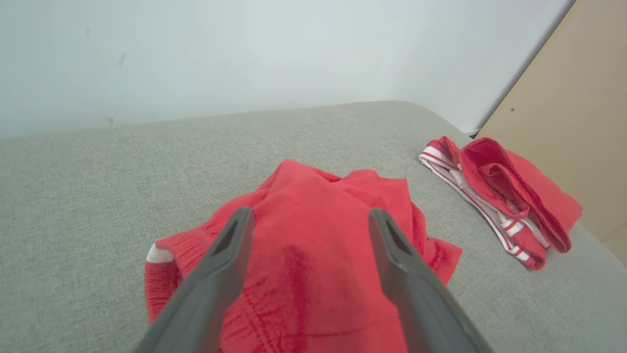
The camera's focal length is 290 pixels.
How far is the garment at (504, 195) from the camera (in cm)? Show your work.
True size ≈ 18.2 cm
Edges: (438, 139), (569, 249)
Apparent size = √((569 - 438)² + (249 - 139)²) = 171 px
Depth = focal length · true size / apparent size = 290 · 18.2 / 171 = 30.9 cm
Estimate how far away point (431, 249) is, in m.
0.234
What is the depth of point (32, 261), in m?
0.161
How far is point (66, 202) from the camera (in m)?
0.195
